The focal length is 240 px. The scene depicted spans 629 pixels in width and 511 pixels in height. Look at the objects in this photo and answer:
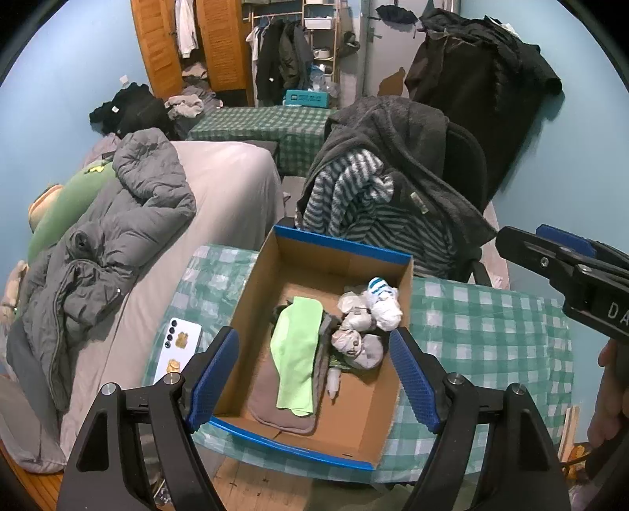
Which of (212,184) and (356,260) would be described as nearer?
(356,260)

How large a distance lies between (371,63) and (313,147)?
5.641 ft

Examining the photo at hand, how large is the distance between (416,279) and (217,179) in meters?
0.93

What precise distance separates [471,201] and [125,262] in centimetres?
107.1

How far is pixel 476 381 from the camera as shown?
0.33 metres

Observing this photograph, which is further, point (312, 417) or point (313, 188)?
point (313, 188)

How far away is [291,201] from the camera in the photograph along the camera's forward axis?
5.007ft

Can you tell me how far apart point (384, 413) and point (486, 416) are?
0.24 meters

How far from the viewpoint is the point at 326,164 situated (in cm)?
48.1

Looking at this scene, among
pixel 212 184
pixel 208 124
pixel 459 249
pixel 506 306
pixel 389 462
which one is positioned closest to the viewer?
pixel 389 462

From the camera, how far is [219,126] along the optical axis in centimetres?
144.4

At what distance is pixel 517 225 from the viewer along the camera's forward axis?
0.73 m

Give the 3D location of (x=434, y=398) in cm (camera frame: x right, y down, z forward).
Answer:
(4.6, 5.1, 7.3)

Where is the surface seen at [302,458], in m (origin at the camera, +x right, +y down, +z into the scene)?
(-0.016, 0.303, 0.286)

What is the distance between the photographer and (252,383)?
343 mm

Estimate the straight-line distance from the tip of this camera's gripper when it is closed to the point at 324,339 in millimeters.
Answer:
220

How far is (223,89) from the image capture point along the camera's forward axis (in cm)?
174.0

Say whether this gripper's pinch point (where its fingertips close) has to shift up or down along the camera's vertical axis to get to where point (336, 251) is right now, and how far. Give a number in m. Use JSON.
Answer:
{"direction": "up", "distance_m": 0.056}

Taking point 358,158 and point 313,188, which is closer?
point 358,158

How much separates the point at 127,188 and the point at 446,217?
1.24 meters

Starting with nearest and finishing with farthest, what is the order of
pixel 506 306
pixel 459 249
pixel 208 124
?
pixel 506 306 → pixel 459 249 → pixel 208 124

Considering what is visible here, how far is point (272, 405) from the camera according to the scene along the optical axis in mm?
310

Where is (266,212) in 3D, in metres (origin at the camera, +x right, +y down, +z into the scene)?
(-0.240, -0.273, 1.213)

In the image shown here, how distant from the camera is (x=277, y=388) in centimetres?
31.3

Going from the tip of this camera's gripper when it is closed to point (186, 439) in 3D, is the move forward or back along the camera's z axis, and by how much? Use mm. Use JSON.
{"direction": "back", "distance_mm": 76}

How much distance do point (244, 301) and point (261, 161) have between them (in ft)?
3.21

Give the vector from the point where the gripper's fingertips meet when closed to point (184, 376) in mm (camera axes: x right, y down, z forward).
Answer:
(-52, 11, -49)
